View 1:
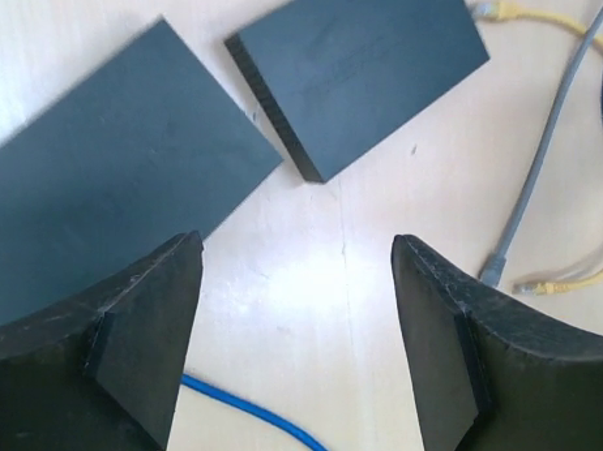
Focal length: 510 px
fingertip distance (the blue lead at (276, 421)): 21 centimeters.
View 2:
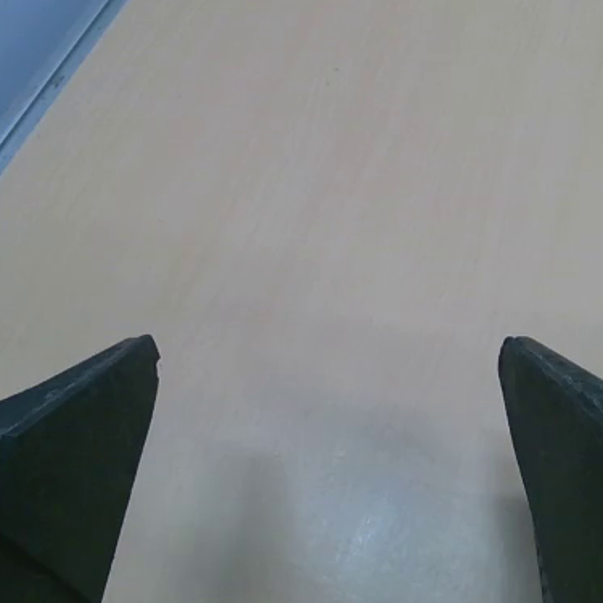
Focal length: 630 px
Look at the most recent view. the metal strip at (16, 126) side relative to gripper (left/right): Left.
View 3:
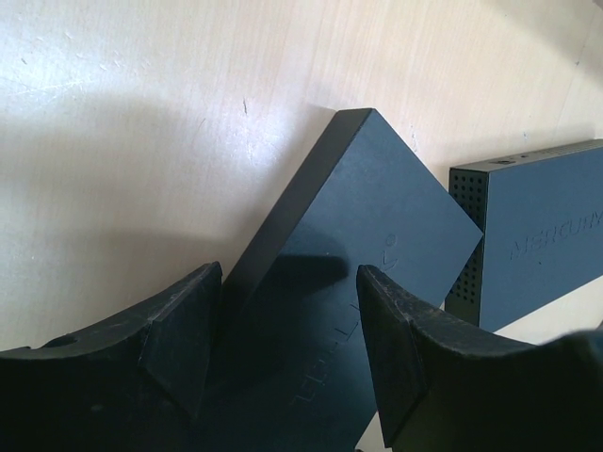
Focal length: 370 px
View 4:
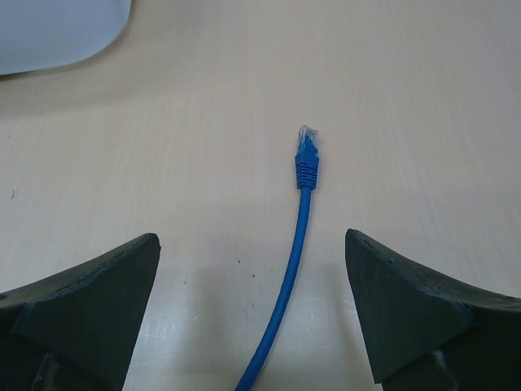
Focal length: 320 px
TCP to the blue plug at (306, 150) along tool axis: 7 centimeters.
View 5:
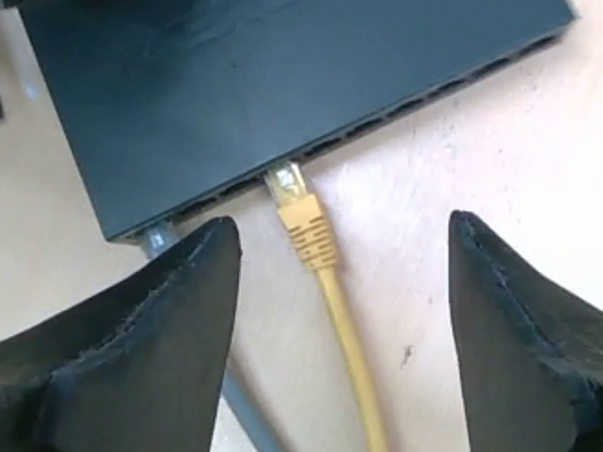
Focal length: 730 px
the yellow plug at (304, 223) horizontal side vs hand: Left.
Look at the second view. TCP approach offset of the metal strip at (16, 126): 17 centimeters.
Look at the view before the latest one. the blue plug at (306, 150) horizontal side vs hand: Right.
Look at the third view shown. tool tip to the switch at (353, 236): 3 centimeters.
